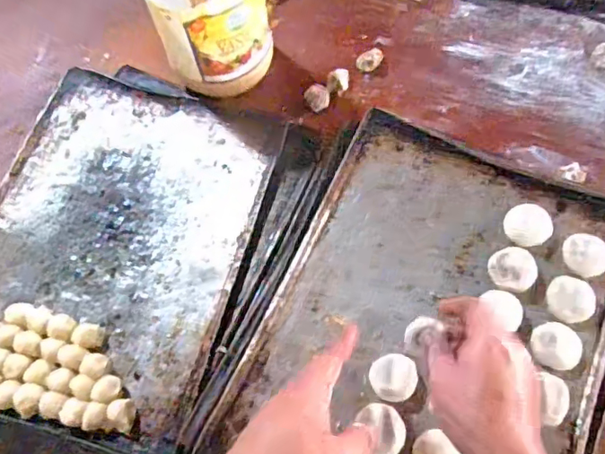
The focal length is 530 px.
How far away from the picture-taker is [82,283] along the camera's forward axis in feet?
2.076

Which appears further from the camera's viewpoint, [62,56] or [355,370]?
[62,56]

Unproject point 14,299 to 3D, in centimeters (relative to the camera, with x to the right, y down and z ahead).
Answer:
(-33.2, 8.4, 61.3)

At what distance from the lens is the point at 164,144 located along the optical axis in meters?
0.708

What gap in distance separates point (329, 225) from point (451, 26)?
1.343 feet

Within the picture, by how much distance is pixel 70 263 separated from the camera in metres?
0.647

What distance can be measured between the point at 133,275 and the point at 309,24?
0.450 metres

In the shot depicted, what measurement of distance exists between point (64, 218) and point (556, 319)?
59.0 cm

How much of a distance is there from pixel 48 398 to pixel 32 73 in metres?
0.473

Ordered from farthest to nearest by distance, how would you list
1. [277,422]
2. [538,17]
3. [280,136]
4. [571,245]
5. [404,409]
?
[538,17] > [280,136] > [571,245] > [404,409] > [277,422]

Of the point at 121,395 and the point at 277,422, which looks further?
the point at 121,395

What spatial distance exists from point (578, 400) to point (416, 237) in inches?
8.69

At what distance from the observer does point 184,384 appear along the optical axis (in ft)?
1.860

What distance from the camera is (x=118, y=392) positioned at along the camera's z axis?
556 millimetres

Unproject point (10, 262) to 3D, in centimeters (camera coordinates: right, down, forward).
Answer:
(-35.0, 4.3, 63.7)

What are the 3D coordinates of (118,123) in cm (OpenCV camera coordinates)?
(-24.9, -14.0, 72.4)

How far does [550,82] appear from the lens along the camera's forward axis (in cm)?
73.7

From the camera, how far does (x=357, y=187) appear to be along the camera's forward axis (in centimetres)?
59.1

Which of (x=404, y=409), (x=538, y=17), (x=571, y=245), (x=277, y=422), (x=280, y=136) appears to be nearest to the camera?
(x=277, y=422)

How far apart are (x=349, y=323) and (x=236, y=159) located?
28.4 cm

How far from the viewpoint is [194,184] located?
68.2cm

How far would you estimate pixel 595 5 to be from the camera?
78.0 cm

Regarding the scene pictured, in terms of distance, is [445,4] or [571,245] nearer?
[571,245]
